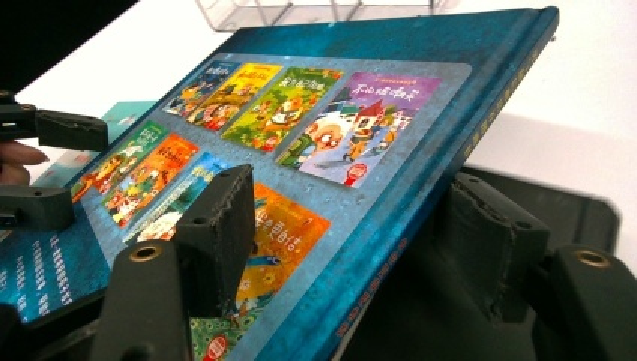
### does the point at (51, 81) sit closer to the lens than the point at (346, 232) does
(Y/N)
N

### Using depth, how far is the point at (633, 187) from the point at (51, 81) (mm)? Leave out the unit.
548

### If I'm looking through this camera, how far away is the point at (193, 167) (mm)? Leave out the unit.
157

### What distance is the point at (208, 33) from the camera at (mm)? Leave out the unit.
361

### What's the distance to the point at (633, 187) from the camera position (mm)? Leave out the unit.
152

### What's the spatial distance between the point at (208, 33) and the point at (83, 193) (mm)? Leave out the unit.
242

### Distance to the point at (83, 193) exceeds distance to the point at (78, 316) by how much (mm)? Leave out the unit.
125

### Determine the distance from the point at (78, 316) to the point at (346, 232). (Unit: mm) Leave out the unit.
60

